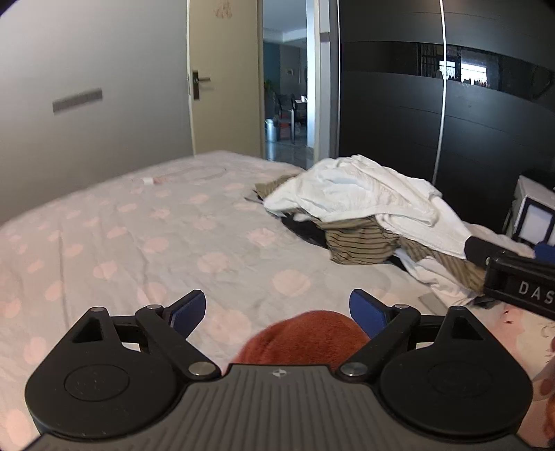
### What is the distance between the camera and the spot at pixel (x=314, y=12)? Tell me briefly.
The spot at pixel (x=314, y=12) appears at a camera distance of 1579 mm.

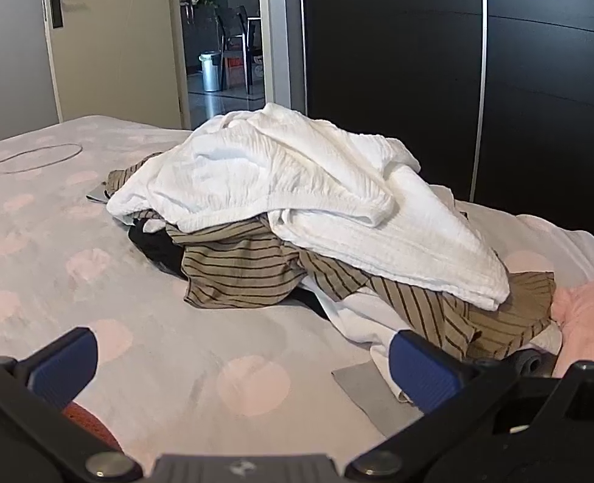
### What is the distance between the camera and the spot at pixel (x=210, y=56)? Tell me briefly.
The spot at pixel (x=210, y=56) appears at a camera distance of 4363 mm.

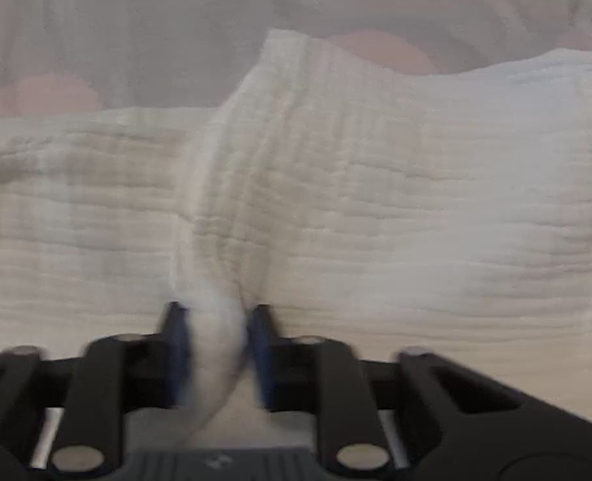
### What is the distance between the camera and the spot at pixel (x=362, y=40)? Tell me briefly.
The spot at pixel (x=362, y=40) appears at a camera distance of 208 mm.

